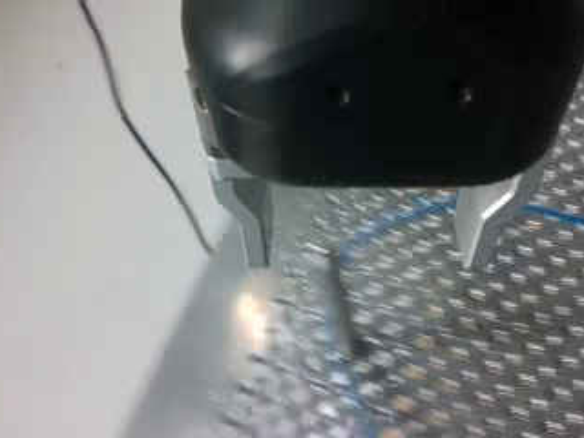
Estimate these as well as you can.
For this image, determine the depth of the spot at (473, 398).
32.1 centimetres or so.

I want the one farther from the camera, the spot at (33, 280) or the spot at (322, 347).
It's the spot at (33, 280).

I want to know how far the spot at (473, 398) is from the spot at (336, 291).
About 10.6 centimetres, straight-line.

